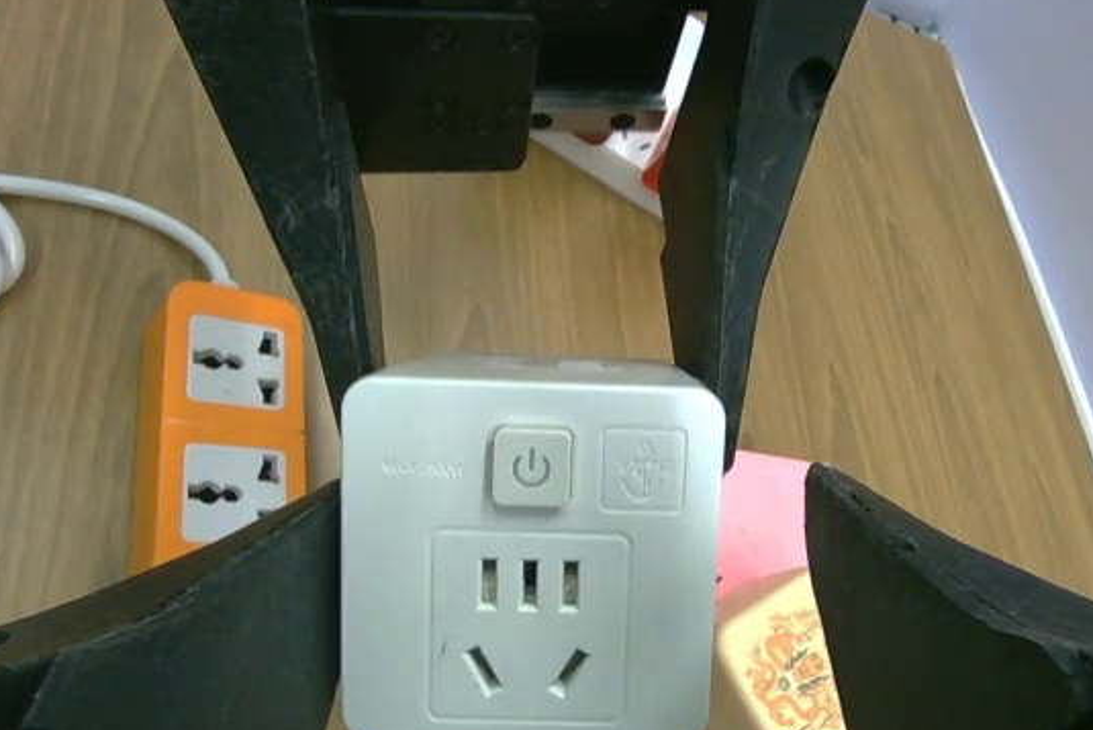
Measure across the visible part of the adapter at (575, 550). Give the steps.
True size ≈ 5.7 cm
Opposite edges: (344, 547), (715, 553)
Size in the image = √((715 − 344)² + (553 − 547)²) = 371 px
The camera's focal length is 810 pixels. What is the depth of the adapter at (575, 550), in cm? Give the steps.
Distance = focal length × true size ÷ size in the image = 810 × 5.7 ÷ 371 = 12.4 cm
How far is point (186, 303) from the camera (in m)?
0.285
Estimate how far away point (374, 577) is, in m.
0.123
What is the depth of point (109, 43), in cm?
35.7
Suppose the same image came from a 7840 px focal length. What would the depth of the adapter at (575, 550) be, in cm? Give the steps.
Distance = focal length × true size ÷ size in the image = 7840 × 5.7 ÷ 371 = 120.5 cm
